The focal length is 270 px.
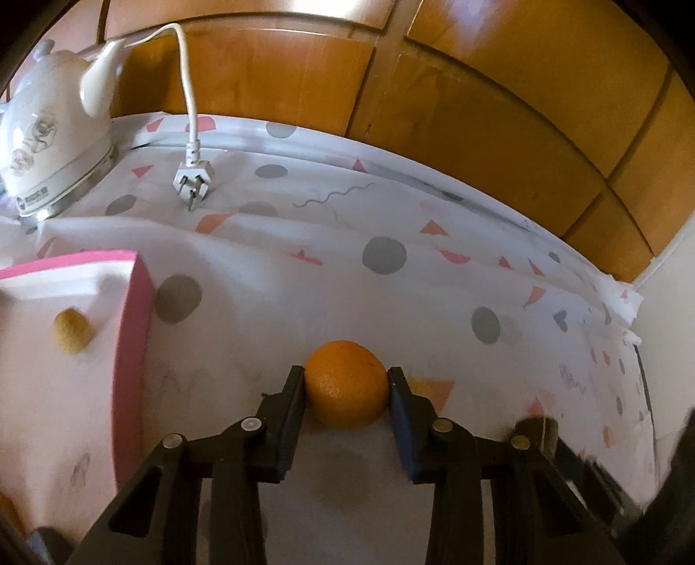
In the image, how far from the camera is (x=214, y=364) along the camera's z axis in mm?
117

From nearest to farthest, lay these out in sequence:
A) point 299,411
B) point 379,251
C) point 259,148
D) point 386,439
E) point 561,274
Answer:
point 299,411
point 386,439
point 379,251
point 259,148
point 561,274

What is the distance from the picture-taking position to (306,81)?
20.8 cm

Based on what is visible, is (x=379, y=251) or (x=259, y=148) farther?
(x=259, y=148)

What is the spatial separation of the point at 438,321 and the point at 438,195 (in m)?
0.183

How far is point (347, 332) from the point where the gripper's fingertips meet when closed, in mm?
26

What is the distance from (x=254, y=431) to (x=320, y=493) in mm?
56

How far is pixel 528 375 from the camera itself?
0.178 m

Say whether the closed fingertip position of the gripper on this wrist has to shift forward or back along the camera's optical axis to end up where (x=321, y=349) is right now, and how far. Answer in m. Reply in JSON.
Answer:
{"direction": "back", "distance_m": 0.019}

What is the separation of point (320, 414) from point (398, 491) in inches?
2.39

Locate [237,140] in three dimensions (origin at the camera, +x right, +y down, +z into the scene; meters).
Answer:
(-0.111, -0.167, 0.222)

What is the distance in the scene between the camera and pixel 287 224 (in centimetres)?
17.0

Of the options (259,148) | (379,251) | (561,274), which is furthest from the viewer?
(561,274)

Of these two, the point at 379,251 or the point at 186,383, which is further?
the point at 379,251

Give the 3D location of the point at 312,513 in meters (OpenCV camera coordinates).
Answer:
(-0.014, 0.094, 0.092)

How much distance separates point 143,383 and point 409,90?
1.093 ft

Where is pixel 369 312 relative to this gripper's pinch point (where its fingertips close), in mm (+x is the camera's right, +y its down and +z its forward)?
(15, -29, 31)

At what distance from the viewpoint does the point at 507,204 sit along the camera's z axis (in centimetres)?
30.6

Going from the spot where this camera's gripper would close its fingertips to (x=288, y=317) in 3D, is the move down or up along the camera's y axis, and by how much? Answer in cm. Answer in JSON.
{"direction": "up", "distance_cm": 2.7}

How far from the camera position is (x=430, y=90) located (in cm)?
20.7

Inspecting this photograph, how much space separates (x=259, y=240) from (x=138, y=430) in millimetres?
129

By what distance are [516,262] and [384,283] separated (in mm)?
191

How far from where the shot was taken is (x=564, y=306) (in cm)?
22.7

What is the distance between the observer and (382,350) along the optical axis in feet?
0.498

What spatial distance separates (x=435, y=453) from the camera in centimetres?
6.7

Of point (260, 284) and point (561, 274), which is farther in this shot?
point (561, 274)

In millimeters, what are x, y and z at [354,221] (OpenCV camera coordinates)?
(7, -64, 205)
